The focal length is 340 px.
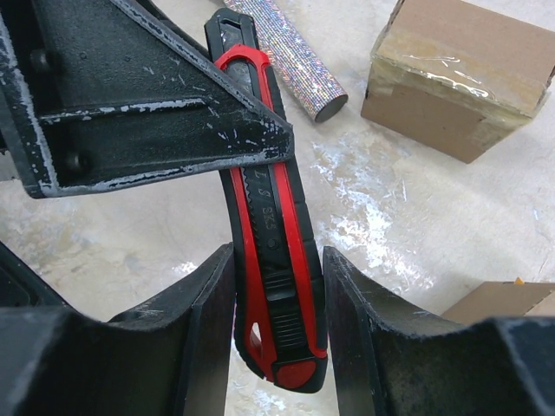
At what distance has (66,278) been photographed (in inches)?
13.37

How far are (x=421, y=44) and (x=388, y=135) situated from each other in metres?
0.10

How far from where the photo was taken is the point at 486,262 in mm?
296

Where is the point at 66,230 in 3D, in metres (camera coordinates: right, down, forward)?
(-0.225, 0.018, 0.349)

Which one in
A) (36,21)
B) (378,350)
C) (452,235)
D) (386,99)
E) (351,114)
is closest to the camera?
(378,350)

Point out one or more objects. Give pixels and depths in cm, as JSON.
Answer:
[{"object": "utility knife", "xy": [264, 217], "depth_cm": 13.6}, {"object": "glittery cylinder", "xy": [287, 61], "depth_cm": 31.4}]

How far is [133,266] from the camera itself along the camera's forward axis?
334 millimetres

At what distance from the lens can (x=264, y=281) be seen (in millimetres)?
136

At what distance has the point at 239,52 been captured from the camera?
130 mm

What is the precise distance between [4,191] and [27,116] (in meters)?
0.36

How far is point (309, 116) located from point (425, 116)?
11.2cm

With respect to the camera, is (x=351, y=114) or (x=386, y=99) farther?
(x=351, y=114)

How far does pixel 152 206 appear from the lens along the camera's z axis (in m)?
0.34

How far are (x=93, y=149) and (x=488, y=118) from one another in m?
0.24

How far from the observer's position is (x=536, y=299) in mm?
198

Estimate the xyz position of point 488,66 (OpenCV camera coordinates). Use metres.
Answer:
(0.134, -0.096, 0.221)

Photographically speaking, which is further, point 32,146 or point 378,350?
point 32,146

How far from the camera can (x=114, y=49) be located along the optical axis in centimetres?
10.4
